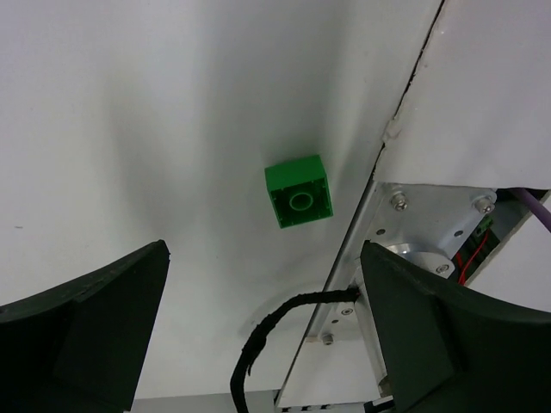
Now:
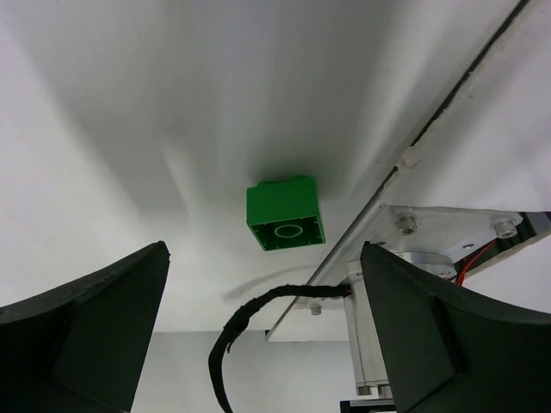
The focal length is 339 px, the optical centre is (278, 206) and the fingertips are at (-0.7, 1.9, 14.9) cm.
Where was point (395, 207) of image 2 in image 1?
[388, 185]
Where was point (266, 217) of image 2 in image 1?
[283, 183]
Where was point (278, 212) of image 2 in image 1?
[292, 179]
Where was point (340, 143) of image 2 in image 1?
[337, 119]
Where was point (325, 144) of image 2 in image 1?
[326, 120]
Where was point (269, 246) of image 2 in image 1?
[285, 222]
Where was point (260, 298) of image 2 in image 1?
[274, 314]
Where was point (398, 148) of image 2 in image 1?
[382, 124]
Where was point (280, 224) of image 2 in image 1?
[294, 192]
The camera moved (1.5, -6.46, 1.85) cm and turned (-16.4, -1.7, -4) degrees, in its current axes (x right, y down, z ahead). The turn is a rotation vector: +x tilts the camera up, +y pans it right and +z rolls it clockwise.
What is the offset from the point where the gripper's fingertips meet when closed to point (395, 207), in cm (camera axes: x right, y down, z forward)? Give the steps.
Same point in image 1: (388, 185)
Lens distortion: small
With the camera's turn undone = (388, 185) rotated by (16.4, 1.7, 4) degrees = (411, 91)
Parallax in y = 91 - 207 = -116 px
Pixels from centre = 91 - 206 = -115 px
Depth = (focal length * move down - pixels from centre * move ahead) / parallax = (339 * (-6.46) - (-115) * 1.85) / (-116) = (-2189.94 - (-212.75)) / (-116) = -1977.19 / (-116) = 17.0 cm
Right of the camera = (x - centre x) * depth / focal length = (395 - 278) * 17.0 / 339 = 5.9 cm
Down from the camera = (y - centre y) * depth / focal length = (207 - 206) * 17.0 / 339 = 0.1 cm
From the fingertips = (right, down, depth) - fingertips = (5.9, 0.1, 17.0) - (-0.7, 1.9, 14.9) = (6.6, -1.8, 2.1) cm
Is that point where the fingertips would close? no
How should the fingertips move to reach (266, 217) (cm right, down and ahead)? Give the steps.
Same point in image 1: (283, 183)
Lens distortion: small
With the camera's turn undone = (283, 183) rotated by (16.4, 1.7, 4) degrees = (299, 82)
Parallax in y = 82 - 217 = -135 px
Pixels from centre = 82 - 206 = -124 px
Depth = (focal length * move down - pixels from centre * move ahead) / parallax = (339 * (-6.46) - (-124) * 1.85) / (-135) = (-2189.94 - (-229.4)) / (-135) = -1960.54 / (-135) = 14.5 cm
Right of the camera = (x - centre x) * depth / focal length = (266 - 278) * 14.5 / 339 = -0.5 cm
Down from the camera = (y - centre y) * depth / focal length = (217 - 206) * 14.5 / 339 = 0.5 cm
From the fingertips = (right, down, depth) - fingertips = (-0.5, 0.5, 14.5) - (-0.7, 1.9, 14.9) = (0.2, -1.4, -0.4) cm
Is that point where the fingertips would close? maybe
